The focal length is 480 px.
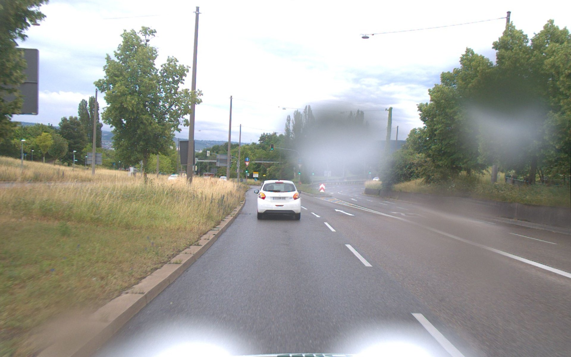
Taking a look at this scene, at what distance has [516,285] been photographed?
7.34 metres

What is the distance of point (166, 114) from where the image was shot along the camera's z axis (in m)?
25.3

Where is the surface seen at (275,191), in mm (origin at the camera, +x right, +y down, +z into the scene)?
(-541, 558, 17523)

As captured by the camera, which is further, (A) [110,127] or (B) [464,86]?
(B) [464,86]

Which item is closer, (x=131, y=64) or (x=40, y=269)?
(x=40, y=269)

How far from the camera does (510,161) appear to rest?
88.2ft

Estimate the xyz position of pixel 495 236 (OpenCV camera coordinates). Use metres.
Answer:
(6.44, 1.83, 15.04)

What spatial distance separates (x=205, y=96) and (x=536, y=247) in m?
18.8

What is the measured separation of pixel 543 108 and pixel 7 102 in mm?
24135

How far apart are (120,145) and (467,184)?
74.6 ft

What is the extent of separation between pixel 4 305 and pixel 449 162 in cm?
3448

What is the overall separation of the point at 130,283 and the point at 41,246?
3.08 m

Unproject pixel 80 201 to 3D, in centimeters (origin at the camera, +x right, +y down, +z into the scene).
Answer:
(-572, 67, 1311)

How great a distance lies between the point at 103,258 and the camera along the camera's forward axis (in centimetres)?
769

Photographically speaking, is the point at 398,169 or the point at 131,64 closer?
the point at 131,64

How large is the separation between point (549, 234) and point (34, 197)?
17.5m

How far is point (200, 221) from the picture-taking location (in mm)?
13448

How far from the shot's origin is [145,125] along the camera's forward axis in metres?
23.4

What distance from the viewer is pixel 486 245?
1266cm

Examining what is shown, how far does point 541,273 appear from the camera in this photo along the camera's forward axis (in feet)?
27.8

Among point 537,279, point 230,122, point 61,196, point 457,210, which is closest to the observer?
point 537,279

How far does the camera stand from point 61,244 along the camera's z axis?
29.0ft

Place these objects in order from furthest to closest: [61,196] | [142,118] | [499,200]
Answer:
[499,200] → [142,118] → [61,196]
